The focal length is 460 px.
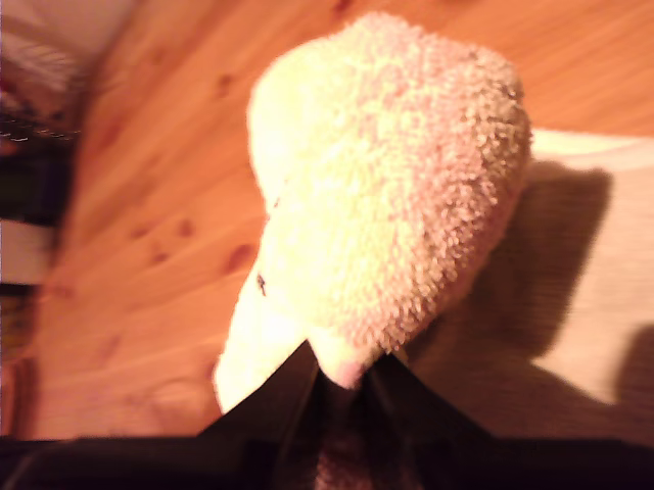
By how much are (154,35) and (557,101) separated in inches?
23.64

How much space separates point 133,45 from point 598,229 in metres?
0.73

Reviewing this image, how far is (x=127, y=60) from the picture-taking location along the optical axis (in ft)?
2.37

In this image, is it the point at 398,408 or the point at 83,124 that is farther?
the point at 83,124

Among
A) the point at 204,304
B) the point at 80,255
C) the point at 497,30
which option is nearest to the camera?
the point at 497,30

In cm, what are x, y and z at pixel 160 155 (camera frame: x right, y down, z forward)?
(-20.4, -10.6, 55.2)

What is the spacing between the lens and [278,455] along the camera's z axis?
0.07 m

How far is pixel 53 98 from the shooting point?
83.4 cm

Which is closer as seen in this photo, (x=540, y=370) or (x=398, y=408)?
(x=398, y=408)

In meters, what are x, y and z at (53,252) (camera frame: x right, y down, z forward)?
(-0.485, 0.014, 0.812)

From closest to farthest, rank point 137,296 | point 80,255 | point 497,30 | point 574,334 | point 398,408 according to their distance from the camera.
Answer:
point 398,408 → point 574,334 → point 497,30 → point 137,296 → point 80,255

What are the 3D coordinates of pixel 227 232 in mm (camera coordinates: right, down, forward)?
(-93, -11, 409)

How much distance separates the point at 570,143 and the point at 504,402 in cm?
11.4

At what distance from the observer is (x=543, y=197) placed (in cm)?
20.2

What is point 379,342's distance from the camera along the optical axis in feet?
0.35

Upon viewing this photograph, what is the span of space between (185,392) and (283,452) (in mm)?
368

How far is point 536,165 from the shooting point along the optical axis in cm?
20.7

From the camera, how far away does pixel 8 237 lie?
0.78m

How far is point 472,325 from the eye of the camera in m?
0.21

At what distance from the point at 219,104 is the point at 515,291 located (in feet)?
1.20

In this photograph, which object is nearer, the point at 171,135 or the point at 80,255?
the point at 171,135

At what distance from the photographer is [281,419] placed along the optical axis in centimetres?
8.4

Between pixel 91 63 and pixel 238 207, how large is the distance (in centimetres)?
65.0
